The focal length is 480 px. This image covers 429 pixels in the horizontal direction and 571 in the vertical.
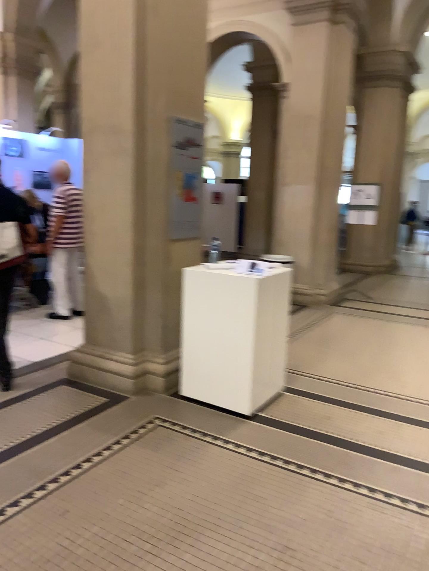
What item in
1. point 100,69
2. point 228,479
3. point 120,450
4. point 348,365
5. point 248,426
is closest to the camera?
point 228,479

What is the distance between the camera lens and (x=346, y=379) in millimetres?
4090

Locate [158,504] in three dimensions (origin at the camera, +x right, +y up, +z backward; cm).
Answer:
(-28, -108, -234)

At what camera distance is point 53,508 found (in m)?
2.29

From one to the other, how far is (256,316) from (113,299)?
1.20 meters

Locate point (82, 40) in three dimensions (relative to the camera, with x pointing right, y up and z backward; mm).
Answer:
(-984, 1810, -3531)

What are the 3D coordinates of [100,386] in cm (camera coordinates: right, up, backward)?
(-90, -80, -373)

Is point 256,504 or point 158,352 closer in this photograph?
point 256,504

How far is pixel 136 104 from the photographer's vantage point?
3.42 metres

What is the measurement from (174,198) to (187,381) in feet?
4.59

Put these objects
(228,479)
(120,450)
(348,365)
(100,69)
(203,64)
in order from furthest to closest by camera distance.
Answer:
(348,365) → (203,64) → (100,69) → (120,450) → (228,479)

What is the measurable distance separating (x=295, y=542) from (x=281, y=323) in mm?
1625

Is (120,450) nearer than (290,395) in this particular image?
Yes

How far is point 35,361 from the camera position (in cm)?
403

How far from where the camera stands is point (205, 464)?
2.72 metres

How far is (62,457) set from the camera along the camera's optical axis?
107 inches

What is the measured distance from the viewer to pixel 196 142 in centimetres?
373

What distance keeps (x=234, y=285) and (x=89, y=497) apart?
154cm

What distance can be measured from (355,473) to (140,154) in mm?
2548

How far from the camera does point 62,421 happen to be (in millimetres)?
3170

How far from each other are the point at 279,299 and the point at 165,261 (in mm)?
922

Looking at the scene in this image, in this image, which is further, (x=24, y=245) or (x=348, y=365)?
(x=348, y=365)

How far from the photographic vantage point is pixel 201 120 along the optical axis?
375cm
